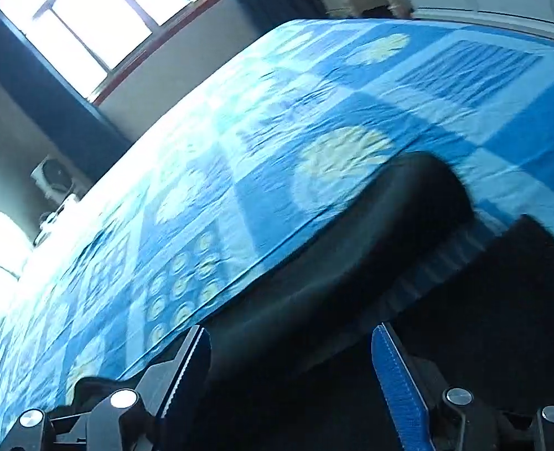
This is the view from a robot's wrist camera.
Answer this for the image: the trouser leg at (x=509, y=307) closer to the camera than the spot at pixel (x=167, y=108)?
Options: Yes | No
Yes
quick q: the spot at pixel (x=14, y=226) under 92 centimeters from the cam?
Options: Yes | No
No
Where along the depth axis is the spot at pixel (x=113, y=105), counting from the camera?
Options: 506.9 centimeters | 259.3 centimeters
259.3 centimeters
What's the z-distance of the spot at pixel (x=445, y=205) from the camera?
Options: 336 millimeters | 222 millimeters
222 millimeters
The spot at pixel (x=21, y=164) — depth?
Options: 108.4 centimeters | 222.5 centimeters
222.5 centimeters
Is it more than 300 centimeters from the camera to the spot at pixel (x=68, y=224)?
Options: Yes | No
No
